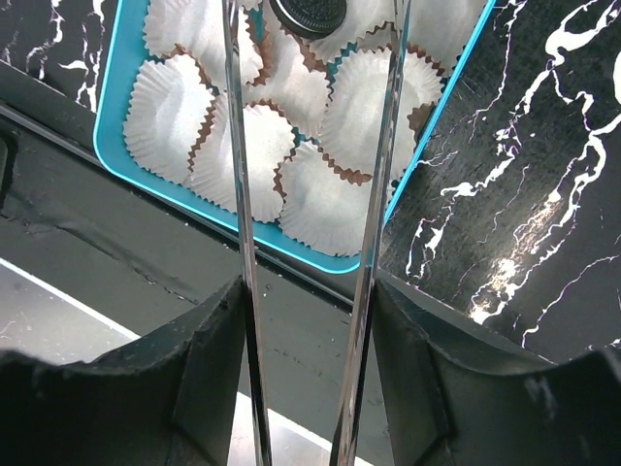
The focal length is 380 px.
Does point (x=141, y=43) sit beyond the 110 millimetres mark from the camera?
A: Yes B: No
A
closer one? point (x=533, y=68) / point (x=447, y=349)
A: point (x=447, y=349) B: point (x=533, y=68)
A
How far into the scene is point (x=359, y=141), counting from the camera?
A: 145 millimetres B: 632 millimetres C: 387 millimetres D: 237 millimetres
D
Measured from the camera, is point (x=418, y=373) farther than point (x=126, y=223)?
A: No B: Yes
A
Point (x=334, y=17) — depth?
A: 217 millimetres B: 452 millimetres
A
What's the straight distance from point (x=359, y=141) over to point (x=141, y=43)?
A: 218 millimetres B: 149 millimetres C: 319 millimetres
B
